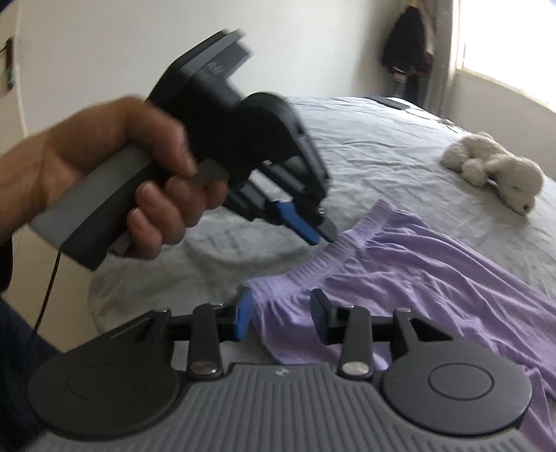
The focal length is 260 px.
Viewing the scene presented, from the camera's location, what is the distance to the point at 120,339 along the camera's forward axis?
0.200 feet

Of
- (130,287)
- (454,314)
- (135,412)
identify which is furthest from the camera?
(130,287)

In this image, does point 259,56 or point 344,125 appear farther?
point 259,56

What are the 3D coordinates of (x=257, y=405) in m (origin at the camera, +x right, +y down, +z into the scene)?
(-0.005, 0.036, 0.044)

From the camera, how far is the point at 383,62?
1.909 metres

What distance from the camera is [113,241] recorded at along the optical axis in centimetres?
10.8

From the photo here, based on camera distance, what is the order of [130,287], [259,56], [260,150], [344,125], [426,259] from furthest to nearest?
1. [259,56]
2. [344,125]
3. [426,259]
4. [130,287]
5. [260,150]

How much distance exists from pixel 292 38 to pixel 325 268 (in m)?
1.839

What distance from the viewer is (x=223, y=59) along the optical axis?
0.380 feet

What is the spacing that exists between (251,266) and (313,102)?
961mm

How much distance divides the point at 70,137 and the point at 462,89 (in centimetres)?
274.9

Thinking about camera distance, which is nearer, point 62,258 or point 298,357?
point 298,357

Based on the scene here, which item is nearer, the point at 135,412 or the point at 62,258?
the point at 135,412

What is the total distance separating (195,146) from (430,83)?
8.644 ft

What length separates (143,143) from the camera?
4.35 inches

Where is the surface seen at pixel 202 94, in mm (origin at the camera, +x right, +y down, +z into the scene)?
(-38, -67, 109)

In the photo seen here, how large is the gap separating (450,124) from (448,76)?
3.734 feet

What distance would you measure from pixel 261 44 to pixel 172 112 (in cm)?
169.8

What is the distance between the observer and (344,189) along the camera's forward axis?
0.350 meters

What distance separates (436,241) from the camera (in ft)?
0.776

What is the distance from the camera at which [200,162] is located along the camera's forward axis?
5.58 inches

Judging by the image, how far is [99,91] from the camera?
94.7 centimetres

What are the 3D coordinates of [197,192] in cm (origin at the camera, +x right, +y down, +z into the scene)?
(-4.4, -2.1, 13.3)
